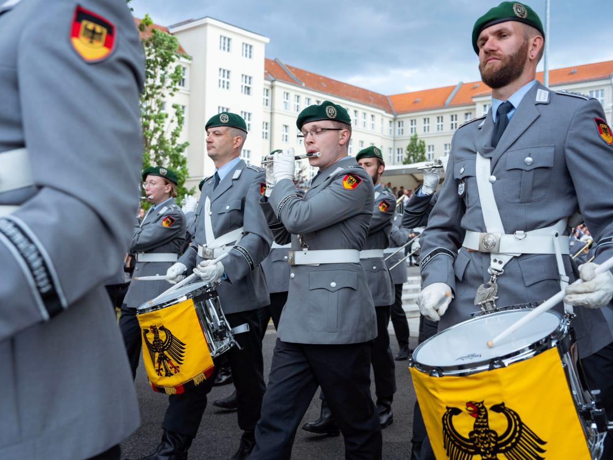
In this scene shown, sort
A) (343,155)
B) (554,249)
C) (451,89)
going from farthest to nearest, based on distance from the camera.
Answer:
(451,89), (343,155), (554,249)

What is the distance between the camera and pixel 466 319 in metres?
2.62

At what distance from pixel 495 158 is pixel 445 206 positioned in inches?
15.5

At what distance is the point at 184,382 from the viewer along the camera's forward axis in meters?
3.83

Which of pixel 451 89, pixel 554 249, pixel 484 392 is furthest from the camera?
pixel 451 89

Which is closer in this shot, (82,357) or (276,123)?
(82,357)

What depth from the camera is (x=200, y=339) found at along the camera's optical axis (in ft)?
12.6

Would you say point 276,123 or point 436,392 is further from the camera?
point 276,123

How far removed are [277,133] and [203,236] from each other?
171ft

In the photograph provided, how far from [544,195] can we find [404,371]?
4964 mm

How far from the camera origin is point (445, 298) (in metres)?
2.56

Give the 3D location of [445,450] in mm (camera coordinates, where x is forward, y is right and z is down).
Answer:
(2006, 451, 718)

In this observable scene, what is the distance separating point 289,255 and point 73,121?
2695 millimetres

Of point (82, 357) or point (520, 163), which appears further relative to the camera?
point (520, 163)

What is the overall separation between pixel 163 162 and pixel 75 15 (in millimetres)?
18144

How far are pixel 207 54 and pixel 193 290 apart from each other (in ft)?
152

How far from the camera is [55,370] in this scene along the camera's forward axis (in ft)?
4.08

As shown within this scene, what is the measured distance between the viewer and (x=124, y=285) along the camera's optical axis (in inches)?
294

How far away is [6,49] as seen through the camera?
1.21 m

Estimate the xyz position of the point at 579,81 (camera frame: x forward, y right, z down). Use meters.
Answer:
(55.71, 24.75, -13.46)

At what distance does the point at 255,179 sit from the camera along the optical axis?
4.66 metres

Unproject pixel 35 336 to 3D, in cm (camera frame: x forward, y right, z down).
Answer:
(122, -53, 21)

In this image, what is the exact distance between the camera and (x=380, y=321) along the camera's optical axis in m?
5.66
